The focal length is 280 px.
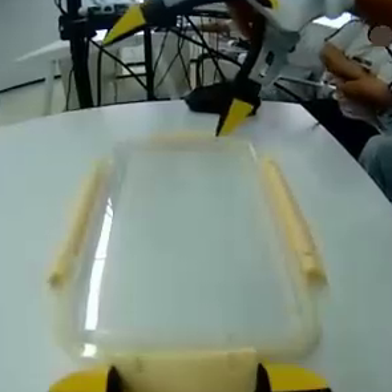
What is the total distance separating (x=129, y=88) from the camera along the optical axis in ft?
8.288

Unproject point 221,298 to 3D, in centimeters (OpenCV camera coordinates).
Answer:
(1.4, 5.3, 14.0)

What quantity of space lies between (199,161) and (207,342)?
16.0 cm

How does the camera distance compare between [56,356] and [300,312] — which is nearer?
[56,356]

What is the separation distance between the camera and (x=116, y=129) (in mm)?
305

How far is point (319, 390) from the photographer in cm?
7.2

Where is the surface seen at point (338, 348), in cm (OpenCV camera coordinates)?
(7.5, 7.5, 11.5)

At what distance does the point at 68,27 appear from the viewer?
0.443m

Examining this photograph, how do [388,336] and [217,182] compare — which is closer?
[388,336]

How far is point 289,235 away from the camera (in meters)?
0.171

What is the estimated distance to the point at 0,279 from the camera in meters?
0.144

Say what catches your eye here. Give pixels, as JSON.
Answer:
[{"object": "clear storage box", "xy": [184, 247]}]

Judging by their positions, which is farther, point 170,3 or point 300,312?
point 170,3

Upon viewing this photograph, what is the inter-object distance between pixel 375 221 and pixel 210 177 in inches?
5.52

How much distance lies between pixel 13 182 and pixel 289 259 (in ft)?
0.811

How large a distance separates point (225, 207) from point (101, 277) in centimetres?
9.6

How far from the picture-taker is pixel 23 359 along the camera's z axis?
0.345ft

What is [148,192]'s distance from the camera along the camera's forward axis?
0.691 feet
